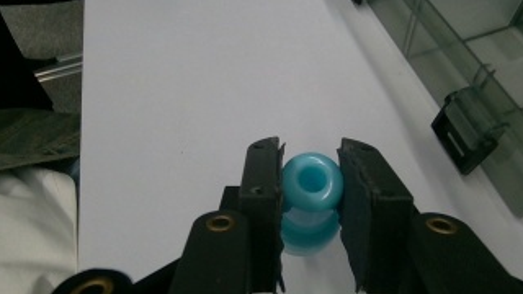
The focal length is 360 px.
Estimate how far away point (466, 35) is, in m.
0.186
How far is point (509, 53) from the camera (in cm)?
18.3
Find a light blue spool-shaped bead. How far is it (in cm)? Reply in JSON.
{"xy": [311, 175], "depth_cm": 9.2}
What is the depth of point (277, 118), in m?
0.181
